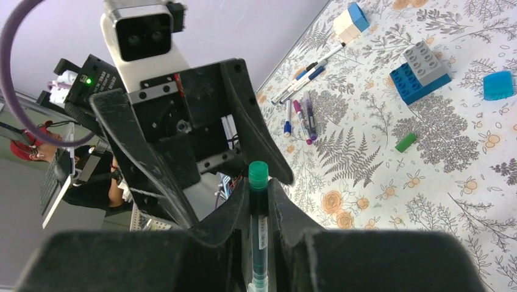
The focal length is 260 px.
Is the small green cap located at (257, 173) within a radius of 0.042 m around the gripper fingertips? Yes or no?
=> yes
